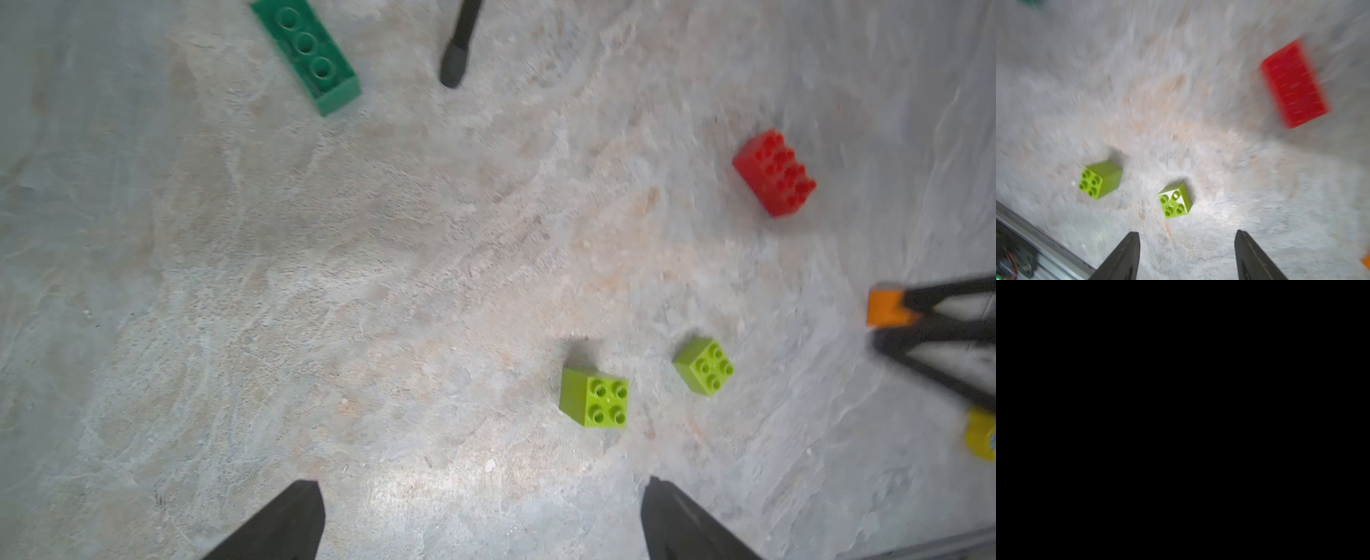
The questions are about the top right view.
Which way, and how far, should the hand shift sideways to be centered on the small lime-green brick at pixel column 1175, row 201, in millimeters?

Relative to the jaws, the side-to-side position of the small lime-green brick at pixel column 1175, row 201 is 15 mm left.

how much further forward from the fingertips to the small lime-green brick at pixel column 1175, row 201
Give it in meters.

The gripper's remaining advance to be level with the small lime-green brick at pixel column 1175, row 201 is 0.082 m.

